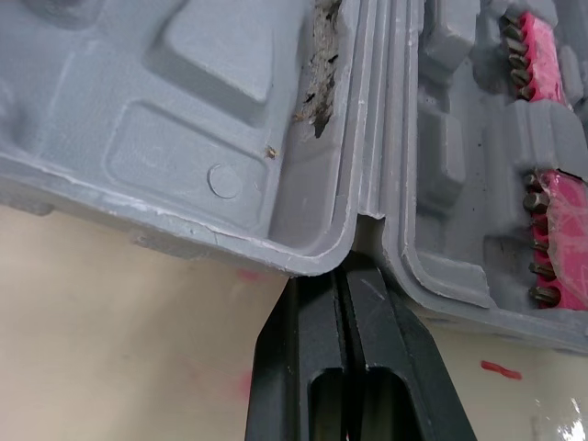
farther from lens, pixel (x=546, y=218) or pixel (x=393, y=108):
Pixel (x=546, y=218)
depth at pixel (x=351, y=235):
7 centimetres
camera-to-pixel (x=183, y=55) distance:
8 centimetres
lens-to-pixel (x=84, y=359) distance:
9 centimetres
distance from camera to pixel (x=293, y=70):
11 centimetres
pixel (x=473, y=39) depth estimate:
13 centimetres
